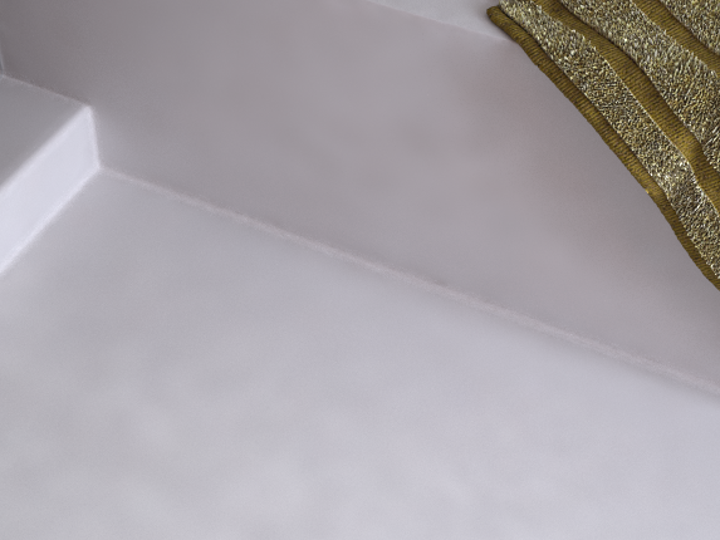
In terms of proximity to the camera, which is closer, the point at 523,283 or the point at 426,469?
the point at 426,469

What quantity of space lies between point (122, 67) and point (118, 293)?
1.09 feet

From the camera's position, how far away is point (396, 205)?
62.3 inches

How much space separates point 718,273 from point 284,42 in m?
0.62

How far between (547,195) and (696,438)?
1.25 ft

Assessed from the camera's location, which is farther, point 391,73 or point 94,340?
point 94,340

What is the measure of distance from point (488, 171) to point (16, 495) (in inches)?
28.7

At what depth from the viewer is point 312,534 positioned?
4.48 feet

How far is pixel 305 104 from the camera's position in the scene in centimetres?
153

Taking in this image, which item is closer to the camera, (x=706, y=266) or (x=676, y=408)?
(x=706, y=266)

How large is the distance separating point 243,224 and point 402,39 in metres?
0.47

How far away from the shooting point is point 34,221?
168 cm

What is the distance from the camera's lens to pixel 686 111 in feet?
4.11

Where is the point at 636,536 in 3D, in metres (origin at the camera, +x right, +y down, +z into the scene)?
(0.34, 0.33, 1.39)

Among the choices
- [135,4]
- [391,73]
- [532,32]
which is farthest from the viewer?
[135,4]

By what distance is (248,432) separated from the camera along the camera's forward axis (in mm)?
1460

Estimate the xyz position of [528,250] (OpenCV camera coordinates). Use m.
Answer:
(0.23, -0.03, 1.54)

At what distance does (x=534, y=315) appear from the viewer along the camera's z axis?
1.62m

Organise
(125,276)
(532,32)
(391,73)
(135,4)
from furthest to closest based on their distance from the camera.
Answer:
(125,276) > (135,4) > (391,73) > (532,32)

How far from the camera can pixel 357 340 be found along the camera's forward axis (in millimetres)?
1580

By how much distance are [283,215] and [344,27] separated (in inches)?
14.8

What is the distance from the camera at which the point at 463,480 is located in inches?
56.4

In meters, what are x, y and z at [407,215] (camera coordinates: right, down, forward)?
(0.07, -0.08, 1.59)
